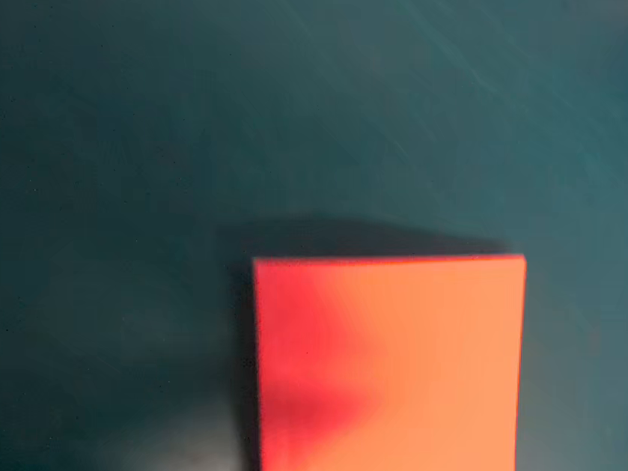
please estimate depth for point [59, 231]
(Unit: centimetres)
Approx. 10.7 centimetres.
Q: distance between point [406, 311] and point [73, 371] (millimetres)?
Approx. 80 millimetres.
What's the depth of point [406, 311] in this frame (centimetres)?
Approx. 13.8 centimetres.
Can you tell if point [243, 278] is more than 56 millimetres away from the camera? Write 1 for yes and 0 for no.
1
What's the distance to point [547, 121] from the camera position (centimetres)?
Approx. 17.5 centimetres.
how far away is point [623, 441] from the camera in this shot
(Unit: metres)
Approx. 0.204 metres.
